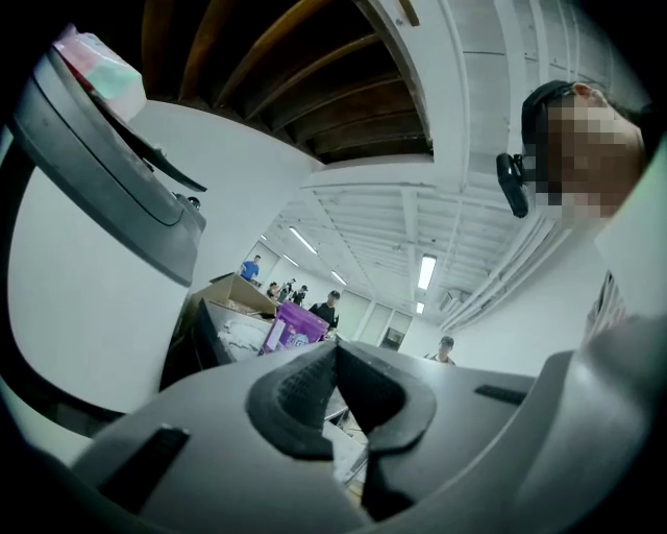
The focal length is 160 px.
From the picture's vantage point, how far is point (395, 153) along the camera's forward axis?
4.120 feet

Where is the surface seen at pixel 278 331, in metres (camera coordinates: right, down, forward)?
(-0.153, 0.184, 0.404)

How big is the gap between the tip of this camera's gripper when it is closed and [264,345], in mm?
406

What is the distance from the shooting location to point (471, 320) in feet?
8.935

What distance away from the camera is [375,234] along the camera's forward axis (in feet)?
8.992

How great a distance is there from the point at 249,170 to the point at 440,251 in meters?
2.427

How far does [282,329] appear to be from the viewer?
1.318 feet

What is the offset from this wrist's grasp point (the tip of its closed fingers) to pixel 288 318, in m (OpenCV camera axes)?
(-0.134, 0.094, 0.300)

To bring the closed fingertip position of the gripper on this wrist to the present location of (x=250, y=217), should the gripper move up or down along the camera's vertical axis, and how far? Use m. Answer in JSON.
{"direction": "up", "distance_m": 0.510}

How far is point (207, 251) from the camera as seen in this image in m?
1.142

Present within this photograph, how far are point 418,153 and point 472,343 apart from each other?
3702 millimetres

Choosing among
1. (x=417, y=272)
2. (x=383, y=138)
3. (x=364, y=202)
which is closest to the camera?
(x=383, y=138)

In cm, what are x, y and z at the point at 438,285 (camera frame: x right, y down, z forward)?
(207.4, 40.4, 278.4)

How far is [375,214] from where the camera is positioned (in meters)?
2.299

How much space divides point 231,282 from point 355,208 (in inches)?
82.29

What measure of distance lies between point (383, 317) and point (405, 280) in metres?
1.980

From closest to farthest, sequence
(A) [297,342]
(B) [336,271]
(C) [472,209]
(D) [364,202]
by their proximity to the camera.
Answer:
1. (A) [297,342]
2. (C) [472,209]
3. (D) [364,202]
4. (B) [336,271]

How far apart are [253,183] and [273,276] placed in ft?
14.811

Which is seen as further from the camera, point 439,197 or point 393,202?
point 393,202

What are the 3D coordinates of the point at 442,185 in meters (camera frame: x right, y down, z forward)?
(0.936, -0.691, 1.114)

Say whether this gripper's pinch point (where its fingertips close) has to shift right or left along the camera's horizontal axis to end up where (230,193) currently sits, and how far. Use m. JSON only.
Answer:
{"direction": "left", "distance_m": 0.885}

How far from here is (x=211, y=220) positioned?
3.541ft

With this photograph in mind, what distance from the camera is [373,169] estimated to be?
1.370m

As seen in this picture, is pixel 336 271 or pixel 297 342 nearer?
pixel 297 342

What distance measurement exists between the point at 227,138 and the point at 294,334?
1.496 metres

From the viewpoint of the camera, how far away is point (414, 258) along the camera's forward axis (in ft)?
7.889

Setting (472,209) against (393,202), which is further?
(393,202)
